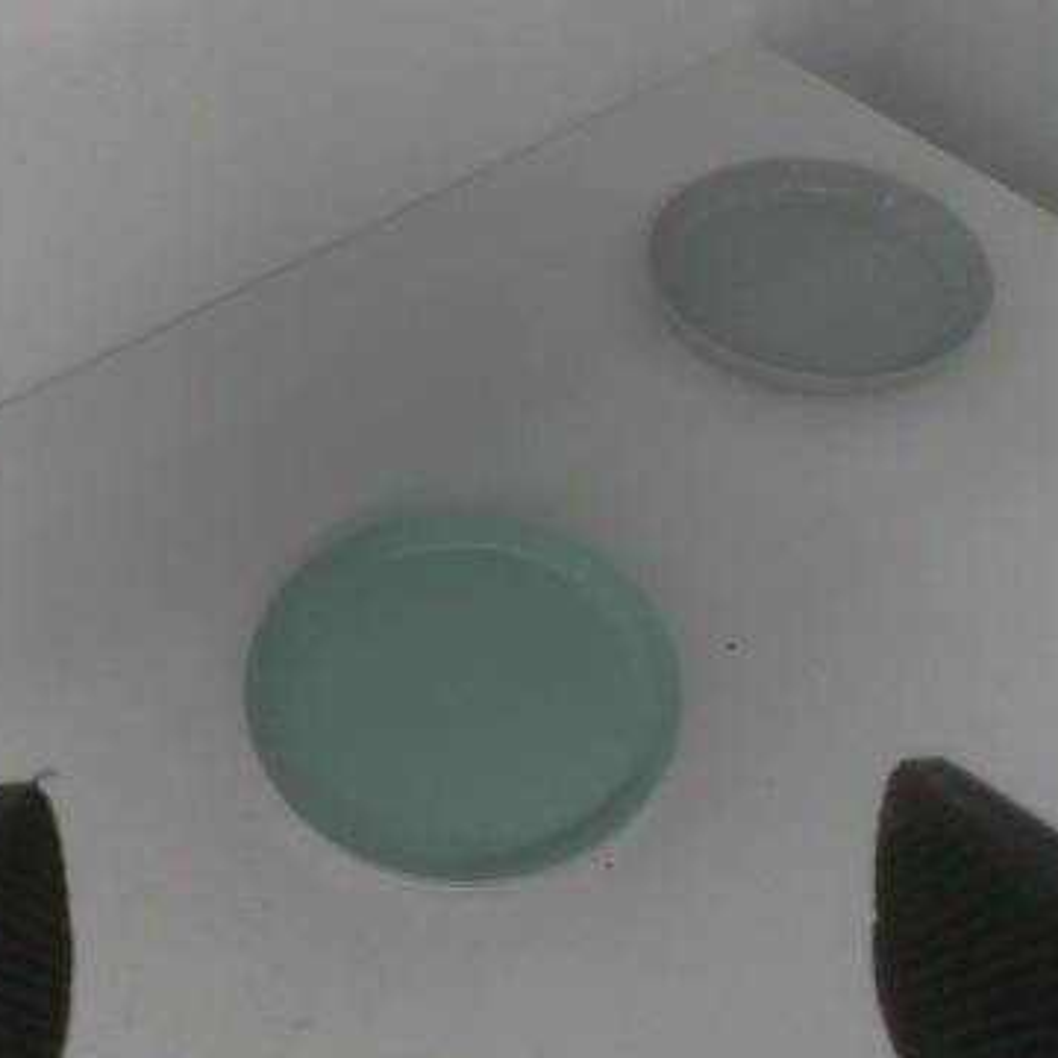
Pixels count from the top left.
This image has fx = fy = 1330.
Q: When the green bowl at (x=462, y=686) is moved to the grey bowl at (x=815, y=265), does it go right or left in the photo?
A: Right
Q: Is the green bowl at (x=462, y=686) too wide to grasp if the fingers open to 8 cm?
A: Yep
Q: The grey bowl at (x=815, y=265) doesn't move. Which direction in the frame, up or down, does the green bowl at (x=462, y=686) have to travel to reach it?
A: Up
